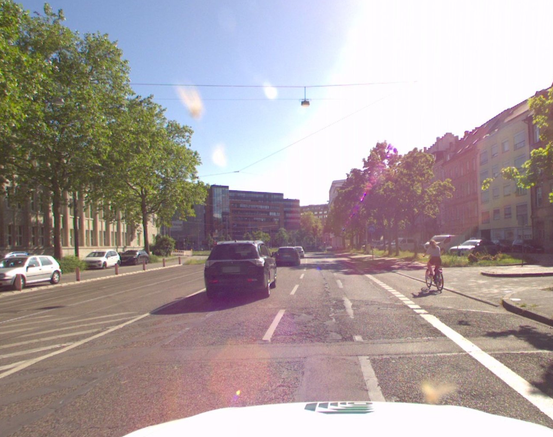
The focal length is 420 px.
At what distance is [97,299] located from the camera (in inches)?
554

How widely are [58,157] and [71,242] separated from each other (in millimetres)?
26720

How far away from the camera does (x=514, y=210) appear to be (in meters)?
46.8

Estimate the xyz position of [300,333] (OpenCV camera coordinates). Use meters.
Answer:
(0.47, 2.03, 7.34)

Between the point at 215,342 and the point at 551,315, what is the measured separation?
20.9ft

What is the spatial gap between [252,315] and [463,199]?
201ft

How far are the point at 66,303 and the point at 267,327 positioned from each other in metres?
8.11

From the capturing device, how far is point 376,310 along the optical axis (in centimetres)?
937

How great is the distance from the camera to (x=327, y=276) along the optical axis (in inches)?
739

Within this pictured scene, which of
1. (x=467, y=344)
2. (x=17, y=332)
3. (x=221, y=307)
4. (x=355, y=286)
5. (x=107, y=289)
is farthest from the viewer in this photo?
(x=107, y=289)

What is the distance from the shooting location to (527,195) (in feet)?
145

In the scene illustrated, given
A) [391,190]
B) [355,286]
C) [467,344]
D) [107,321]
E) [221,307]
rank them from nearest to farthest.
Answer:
[467,344] < [107,321] < [221,307] < [355,286] < [391,190]

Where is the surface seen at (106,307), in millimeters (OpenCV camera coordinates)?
(-4555, 2432, 12108)

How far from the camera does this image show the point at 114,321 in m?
9.54

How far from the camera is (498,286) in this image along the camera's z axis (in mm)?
12975

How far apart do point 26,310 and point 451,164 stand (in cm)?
6733

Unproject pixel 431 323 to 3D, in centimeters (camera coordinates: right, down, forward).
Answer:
(305, 202, 768)

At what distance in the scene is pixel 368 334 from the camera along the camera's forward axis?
23.1ft

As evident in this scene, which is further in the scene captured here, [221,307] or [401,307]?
[221,307]

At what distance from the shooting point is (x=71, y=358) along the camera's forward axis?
20.6 ft

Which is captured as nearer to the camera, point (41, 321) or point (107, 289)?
point (41, 321)

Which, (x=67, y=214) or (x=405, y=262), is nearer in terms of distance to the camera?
(x=405, y=262)

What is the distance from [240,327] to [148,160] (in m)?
30.0
